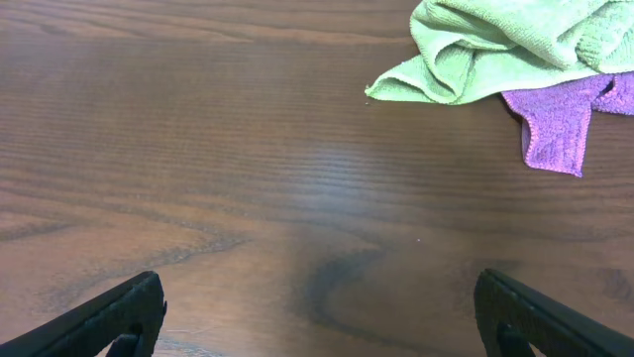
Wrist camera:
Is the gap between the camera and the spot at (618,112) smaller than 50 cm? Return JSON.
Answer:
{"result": true}
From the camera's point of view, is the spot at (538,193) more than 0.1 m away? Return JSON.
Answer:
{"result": true}
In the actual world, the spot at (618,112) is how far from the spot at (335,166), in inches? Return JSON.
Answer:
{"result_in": 8.3}
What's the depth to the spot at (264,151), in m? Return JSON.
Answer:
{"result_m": 0.225}
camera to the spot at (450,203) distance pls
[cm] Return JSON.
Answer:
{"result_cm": 20.3}
